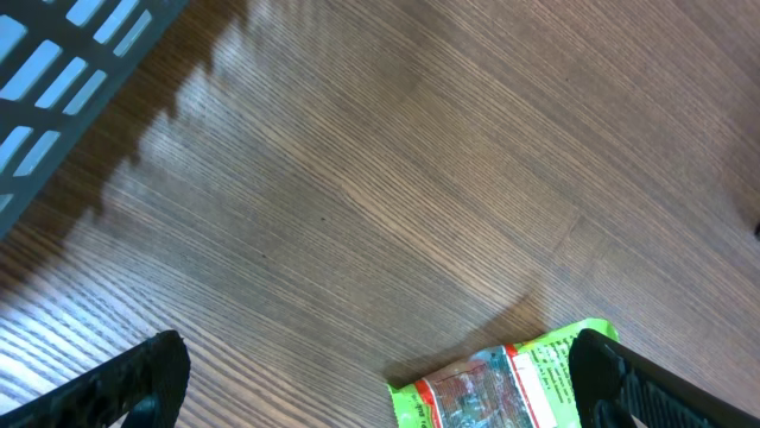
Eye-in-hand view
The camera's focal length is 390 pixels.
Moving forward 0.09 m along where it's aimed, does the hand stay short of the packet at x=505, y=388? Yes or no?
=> yes
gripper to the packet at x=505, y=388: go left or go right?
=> right
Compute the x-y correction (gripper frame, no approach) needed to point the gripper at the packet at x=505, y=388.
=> right by 0.088 m; down by 0.156 m
